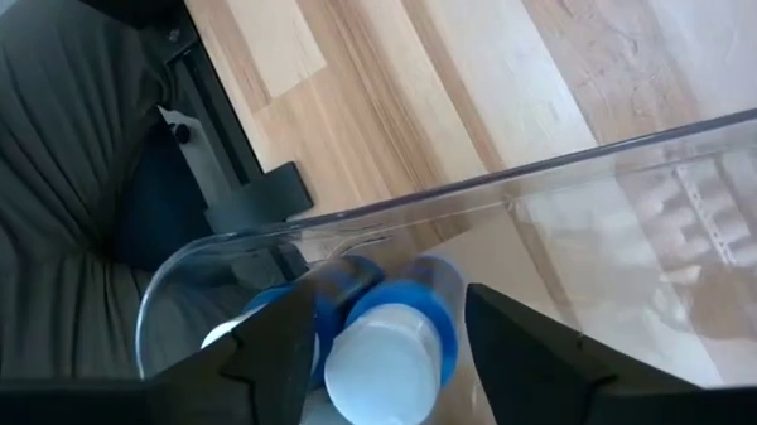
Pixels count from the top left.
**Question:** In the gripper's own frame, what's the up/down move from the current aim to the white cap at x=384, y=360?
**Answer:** The tool-frame vertical offset from the gripper line to the white cap at x=384, y=360 comes out to 0.5 cm down.

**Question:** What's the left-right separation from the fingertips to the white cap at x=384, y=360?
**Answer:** The lateral offset of the white cap at x=384, y=360 from the gripper fingertips is 0.3 cm left.

